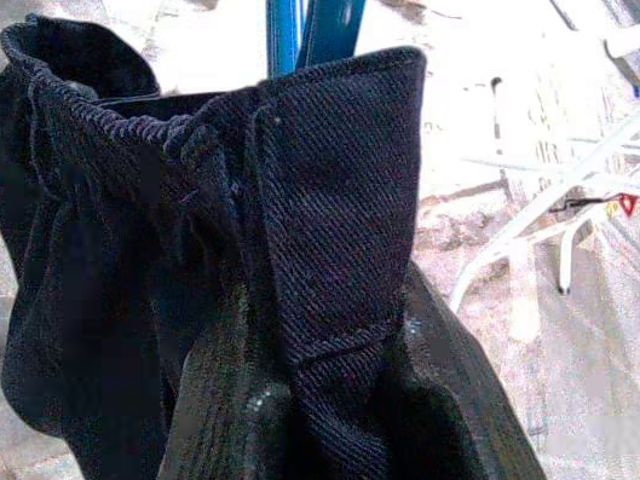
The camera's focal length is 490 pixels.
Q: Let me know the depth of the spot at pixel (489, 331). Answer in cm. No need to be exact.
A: 117
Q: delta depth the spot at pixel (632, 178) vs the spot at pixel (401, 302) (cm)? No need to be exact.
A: 72
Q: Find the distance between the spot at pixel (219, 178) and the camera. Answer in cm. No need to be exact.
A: 7
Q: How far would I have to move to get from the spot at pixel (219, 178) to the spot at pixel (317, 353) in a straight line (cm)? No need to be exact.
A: 3
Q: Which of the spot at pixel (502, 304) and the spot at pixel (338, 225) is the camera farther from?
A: spot at pixel (502, 304)
